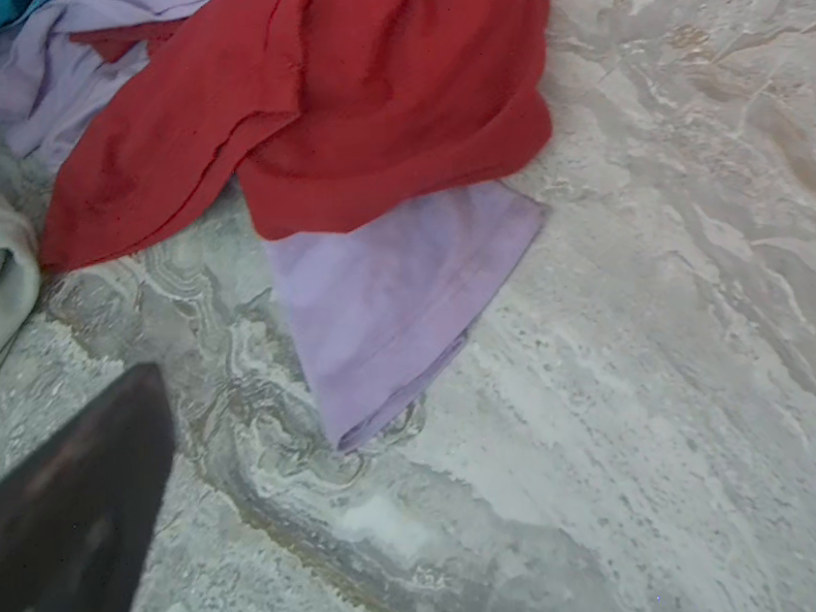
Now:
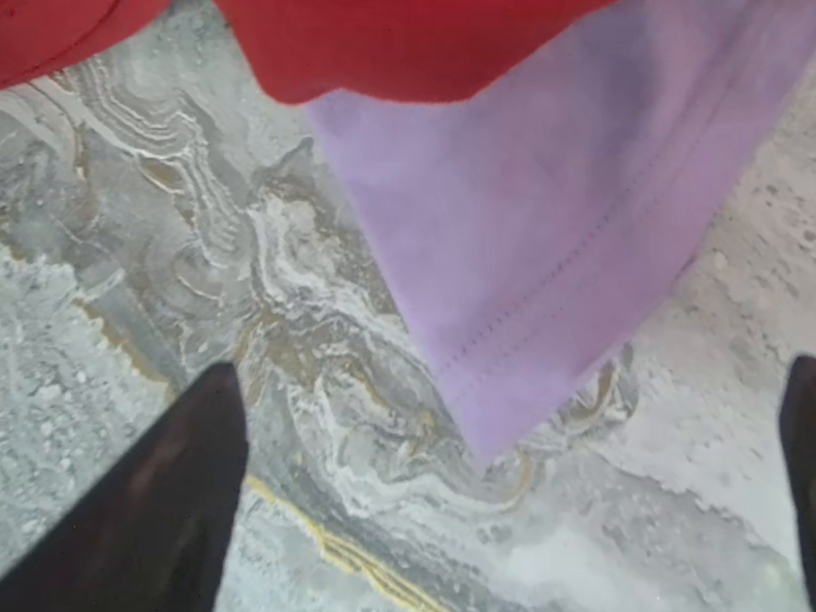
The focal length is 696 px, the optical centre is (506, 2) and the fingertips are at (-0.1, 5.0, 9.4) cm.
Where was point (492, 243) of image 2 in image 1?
[357, 328]
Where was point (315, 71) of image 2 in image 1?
[284, 218]
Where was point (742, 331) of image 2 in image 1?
[483, 384]
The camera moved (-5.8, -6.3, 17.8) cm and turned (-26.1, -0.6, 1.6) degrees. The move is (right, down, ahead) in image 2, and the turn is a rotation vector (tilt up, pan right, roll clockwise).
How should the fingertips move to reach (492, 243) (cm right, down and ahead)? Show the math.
Same point in image 1: (357, 328)
Lens distortion: small
Corrected for the turn = (357, 328) rotated by (26.1, 0.6, -1.6) degrees = (383, -7)
Parallax in y = -7 - 243 = -250 px
Pixels from centre = -7 - 2 = -9 px
Depth = (focal length * move down - pixels from centre * move ahead) / parallax = (696 * (-6.3) - (-9) * 17.8) / (-250) = (-4384.8 - (-160.2)) / (-250) = -4224.6 / (-250) = 16.9 cm
Right of the camera ≈ -0.3 cm
Down from the camera ≈ 5.5 cm
Offset = (right, down, depth) - fingertips = (-0.3, 5.5, 16.9) - (-0.1, 5.0, 9.4) = (-0.2, 0.5, 7.5) cm
Between the fingers? no
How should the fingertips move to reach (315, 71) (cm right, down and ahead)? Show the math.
Same point in image 1: (284, 218)
Lens distortion: small, but non-square pixels can throw off triangulation
Depth by eye ≈ 12.8 cm
Right of the camera = (x - centre x) * depth / focal length = (315 - 506) * 12.8 / 696 = -3.5 cm
Down from the camera = (y - centre y) * depth / focal length = (71 - 2) * 12.8 / 696 = 1.3 cm
Offset = (right, down, depth) - fingertips = (-3.5, 1.3, 12.8) - (-0.1, 5.0, 9.4) = (-3.4, -3.7, 3.4) cm
Between the fingers? no
